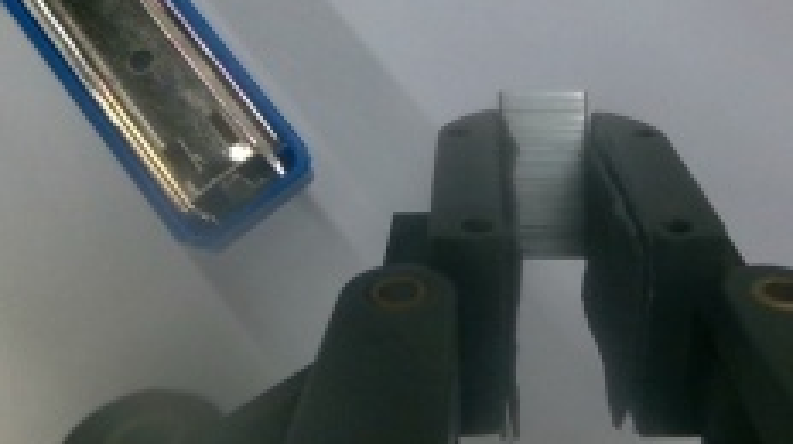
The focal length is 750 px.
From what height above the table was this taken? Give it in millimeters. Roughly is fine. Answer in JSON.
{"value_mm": 158}
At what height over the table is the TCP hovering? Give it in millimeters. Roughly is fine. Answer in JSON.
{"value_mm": 49}
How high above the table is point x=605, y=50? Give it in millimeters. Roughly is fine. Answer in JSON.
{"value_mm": 0}
